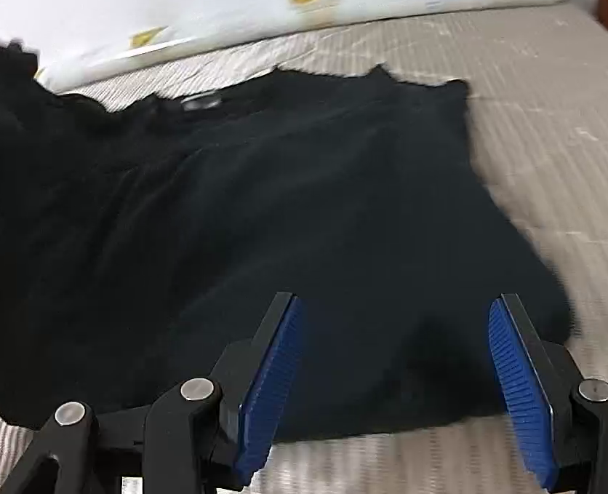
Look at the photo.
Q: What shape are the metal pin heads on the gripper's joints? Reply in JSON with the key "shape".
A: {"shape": "round"}
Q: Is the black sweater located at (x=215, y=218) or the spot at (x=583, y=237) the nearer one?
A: The nearer one is the spot at (x=583, y=237).
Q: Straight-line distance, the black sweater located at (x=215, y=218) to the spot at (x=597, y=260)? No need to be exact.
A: Looks like 239 millimetres.
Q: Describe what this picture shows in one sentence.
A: A dark piece of clothing lies spread out on a light, striped fabric surface, with the two open fingers of a gripper in front of it.
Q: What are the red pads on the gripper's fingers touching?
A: The pads on the gripper's fingers are blue, not red, and they don't appear to be gripping anything.
